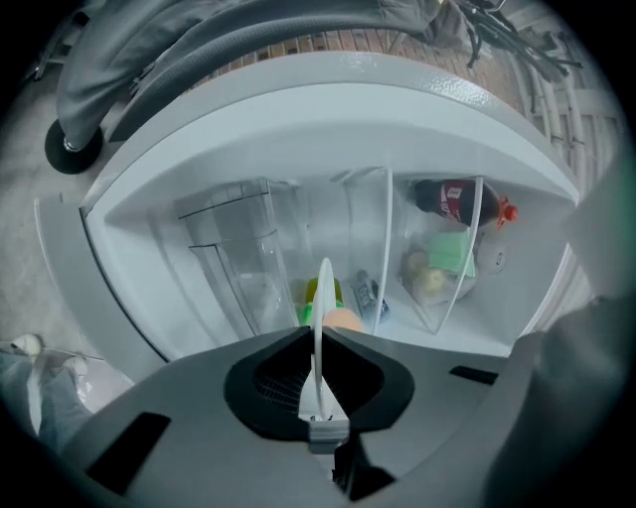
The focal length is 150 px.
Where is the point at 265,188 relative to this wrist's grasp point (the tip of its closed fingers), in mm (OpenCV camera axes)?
(-73, -138, 68)

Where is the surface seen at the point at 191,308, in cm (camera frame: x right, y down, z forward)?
(-19.8, 8.6, 18.9)

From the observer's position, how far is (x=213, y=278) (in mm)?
221

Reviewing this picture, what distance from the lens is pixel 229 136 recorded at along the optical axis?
0.06 m

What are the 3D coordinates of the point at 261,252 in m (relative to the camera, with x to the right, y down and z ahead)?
(-0.075, -0.002, 0.200)

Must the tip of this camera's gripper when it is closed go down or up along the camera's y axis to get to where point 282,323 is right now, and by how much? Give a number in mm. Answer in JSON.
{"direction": "down", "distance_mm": 82}

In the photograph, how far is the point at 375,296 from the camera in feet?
1.35

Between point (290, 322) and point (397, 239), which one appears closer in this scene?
point (290, 322)

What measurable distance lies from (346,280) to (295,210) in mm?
327

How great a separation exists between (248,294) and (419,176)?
1.582 ft

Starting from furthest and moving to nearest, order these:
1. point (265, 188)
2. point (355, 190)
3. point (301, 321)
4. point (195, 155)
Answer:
point (355, 190)
point (301, 321)
point (265, 188)
point (195, 155)

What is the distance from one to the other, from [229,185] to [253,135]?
0.402 ft

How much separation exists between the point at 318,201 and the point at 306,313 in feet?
1.09

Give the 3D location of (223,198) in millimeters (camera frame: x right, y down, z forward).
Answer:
(-116, -69, 163)

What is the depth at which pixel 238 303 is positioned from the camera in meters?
0.23

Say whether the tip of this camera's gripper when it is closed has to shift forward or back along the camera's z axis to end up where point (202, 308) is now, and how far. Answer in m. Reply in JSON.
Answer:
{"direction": "forward", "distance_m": 0.102}

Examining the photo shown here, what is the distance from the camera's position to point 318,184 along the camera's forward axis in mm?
434

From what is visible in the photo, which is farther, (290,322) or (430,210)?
(430,210)

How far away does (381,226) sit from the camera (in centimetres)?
48.9

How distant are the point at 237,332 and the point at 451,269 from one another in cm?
50.3

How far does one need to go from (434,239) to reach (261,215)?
0.42 meters

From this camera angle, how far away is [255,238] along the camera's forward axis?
0.19m

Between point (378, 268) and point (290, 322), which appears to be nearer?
point (290, 322)

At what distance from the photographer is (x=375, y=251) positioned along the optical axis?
0.53 metres

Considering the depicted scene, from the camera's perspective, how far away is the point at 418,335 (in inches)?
13.35

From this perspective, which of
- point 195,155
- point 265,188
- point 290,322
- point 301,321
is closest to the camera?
point 195,155

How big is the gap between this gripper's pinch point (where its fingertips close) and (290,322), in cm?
19.7
